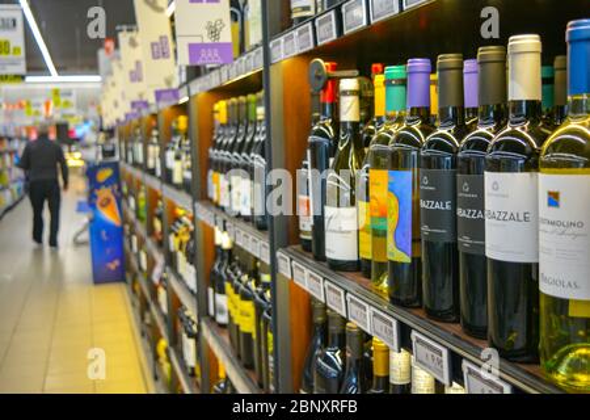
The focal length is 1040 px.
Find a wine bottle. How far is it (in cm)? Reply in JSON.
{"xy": [515, 209], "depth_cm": 97.1}
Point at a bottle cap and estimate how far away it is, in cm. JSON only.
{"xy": [492, 75], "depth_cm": 101.0}
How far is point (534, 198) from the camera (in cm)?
96.6
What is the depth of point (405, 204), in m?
1.134
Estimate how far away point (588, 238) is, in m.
0.919
